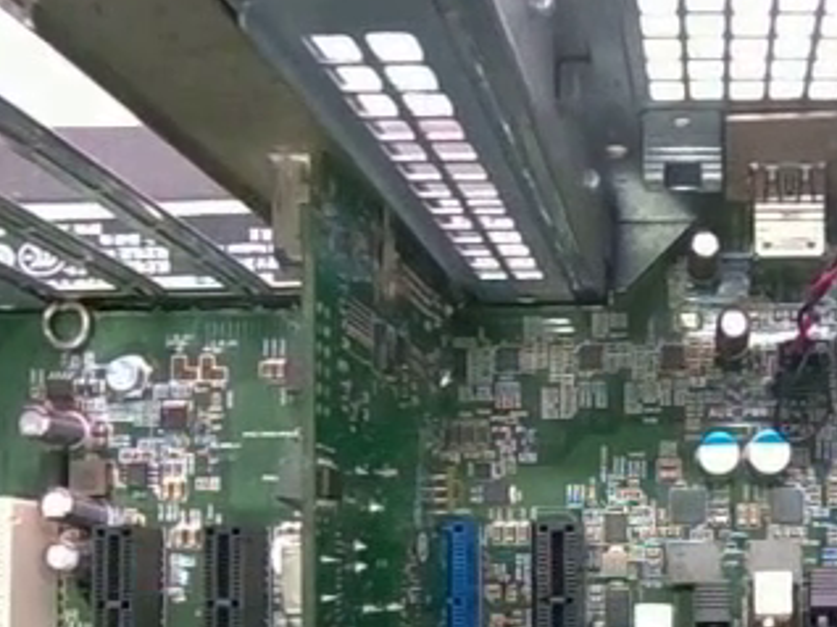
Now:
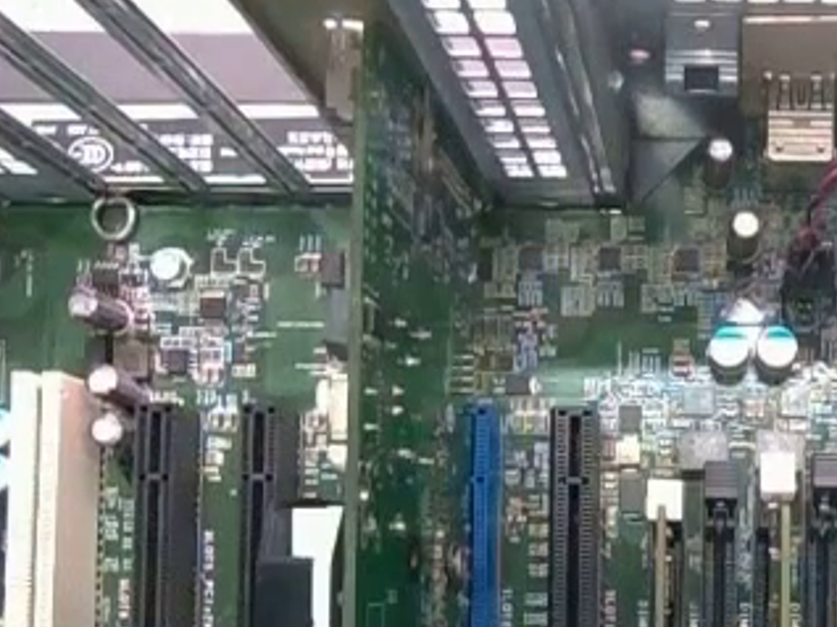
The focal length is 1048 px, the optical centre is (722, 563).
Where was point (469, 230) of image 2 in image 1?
[440, 339]
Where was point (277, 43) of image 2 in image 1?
[221, 174]
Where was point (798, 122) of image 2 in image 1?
[787, 215]
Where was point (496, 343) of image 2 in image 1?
[472, 450]
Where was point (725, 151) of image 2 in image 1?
[710, 246]
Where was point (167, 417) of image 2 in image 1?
[125, 541]
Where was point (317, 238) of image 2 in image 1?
[281, 342]
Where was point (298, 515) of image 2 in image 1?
out of view
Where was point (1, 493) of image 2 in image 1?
out of view
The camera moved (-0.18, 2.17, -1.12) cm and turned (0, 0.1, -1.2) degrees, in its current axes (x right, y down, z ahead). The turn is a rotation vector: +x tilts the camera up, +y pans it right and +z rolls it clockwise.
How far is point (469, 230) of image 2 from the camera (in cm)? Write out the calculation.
In image 1: (440, 339)
Lens distortion: small
Corrected for the turn = (440, 339) rotated by (0, -0.1, 1.2) degrees = (443, 333)
Parallax in y = 333 - 230 = 103 px
Pixels from centre = 333 - 563 = -230 px
Depth = (focal length * move down - pixels from centre * move ahead) / parallax = (1048 * 2.17 - (-230) * (-1.12)) / 103 = (2274.16 - 257.6) / 103 = 2016.56 / 103 = 19.6 cm
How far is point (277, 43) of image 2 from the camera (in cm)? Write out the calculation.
In image 1: (221, 174)
Lens distortion: small
Corrected for the turn = (221, 174) rotated by (0, -0.1, 1.2) degrees = (227, 163)
Parallax in y = 163 - 43 = 120 px
Pixels from centre = 163 - 563 = -400 px
Depth = (focal length * move down - pixels from centre * move ahead) / parallax = (1048 * 2.17 - (-400) * (-1.12)) / 120 = (2274.16 - 448) / 120 = 1826.16 / 120 = 15.2 cm
